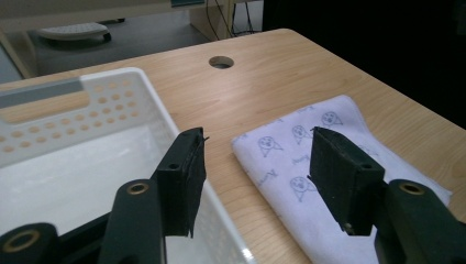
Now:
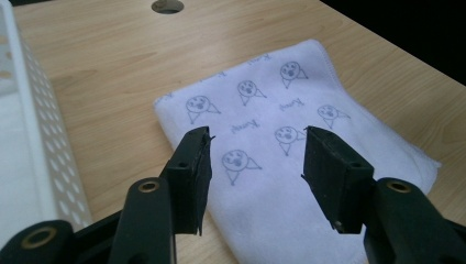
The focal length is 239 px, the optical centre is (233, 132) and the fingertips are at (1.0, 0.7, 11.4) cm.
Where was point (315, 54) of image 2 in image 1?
[348, 106]
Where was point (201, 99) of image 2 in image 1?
[268, 139]
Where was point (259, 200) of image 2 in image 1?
[321, 212]
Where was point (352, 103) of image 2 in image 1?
[377, 144]
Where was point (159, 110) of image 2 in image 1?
[238, 146]
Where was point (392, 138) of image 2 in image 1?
[412, 171]
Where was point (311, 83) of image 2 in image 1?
[345, 127]
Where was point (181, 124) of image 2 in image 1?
[257, 157]
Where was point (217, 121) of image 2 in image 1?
[282, 155]
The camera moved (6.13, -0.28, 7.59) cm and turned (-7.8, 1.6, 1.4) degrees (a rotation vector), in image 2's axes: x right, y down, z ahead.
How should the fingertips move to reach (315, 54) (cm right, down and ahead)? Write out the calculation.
In image 1: (348, 106)
Lens distortion: small
Corrected for the turn = (348, 106) rotated by (7.8, -1.6, -1.4) degrees = (342, 70)
Shift in x = 342 - 315 = 27 px
Pixels from centre = 342 - 233 = 109 px
Depth = (focal length * move right - pixels from centre * move ahead) / shift = (239 * 6.13 - 109 * 7.59) / 27 = (1465.07 - 827.31) / 27 = 637.76 / 27 = 23.6 cm
Right of the camera = (x - centre x) * depth / focal length = (315 - 233) * 23.6 / 239 = 8.1 cm
Down from the camera = (y - centre y) * depth / focal length = (54 - 132) * 23.6 / 239 = -7.7 cm
From the fingertips = (right, down, depth) - fingertips = (8.1, -7.7, 23.6) - (1.0, 0.7, 11.4) = (7.1, -8.4, 12.2) cm
Is that point where the fingertips would close? no
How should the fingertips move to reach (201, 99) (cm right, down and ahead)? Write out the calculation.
In image 1: (268, 139)
Lens distortion: small
Corrected for the turn = (268, 139) rotated by (7.8, -1.6, -1.4) degrees = (261, 106)
Shift in x = 261 - 201 = 60 px
Pixels from centre = 261 - 233 = 28 px
Depth = (focal length * move right - pixels from centre * move ahead) / shift = (239 * 6.13 - 28 * 7.59) / 60 = (1465.07 - 212.52) / 60 = 1252.55 / 60 = 20.9 cm
Right of the camera = (x - centre x) * depth / focal length = (201 - 233) * 20.9 / 239 = -2.8 cm
Down from the camera = (y - centre y) * depth / focal length = (99 - 132) * 20.9 / 239 = -2.9 cm
From the fingertips = (right, down, depth) - fingertips = (-2.8, -2.9, 20.9) - (1.0, 0.7, 11.4) = (-3.8, -3.6, 9.5) cm
Is that point where the fingertips would close? no
